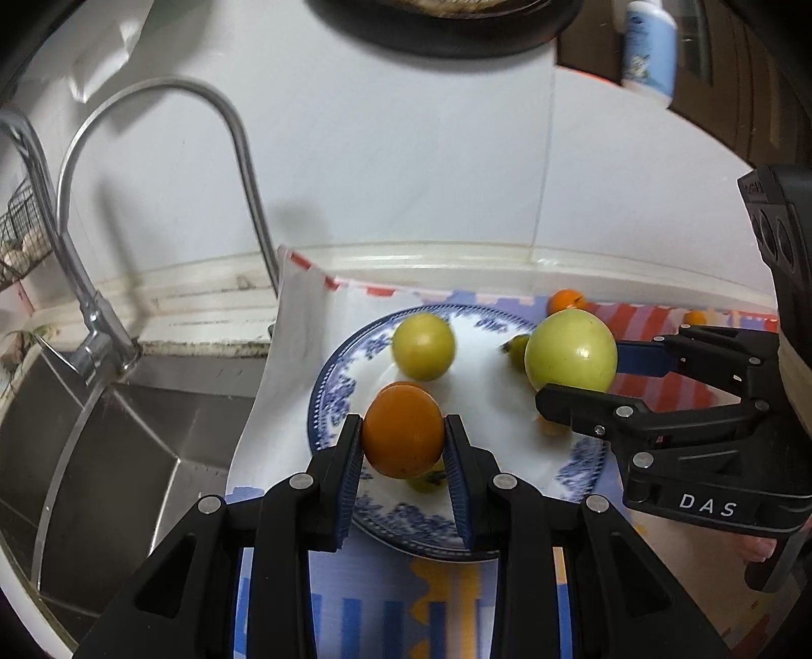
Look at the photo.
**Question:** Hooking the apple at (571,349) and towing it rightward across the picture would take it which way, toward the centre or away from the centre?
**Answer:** away from the centre

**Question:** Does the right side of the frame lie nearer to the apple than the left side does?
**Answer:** yes

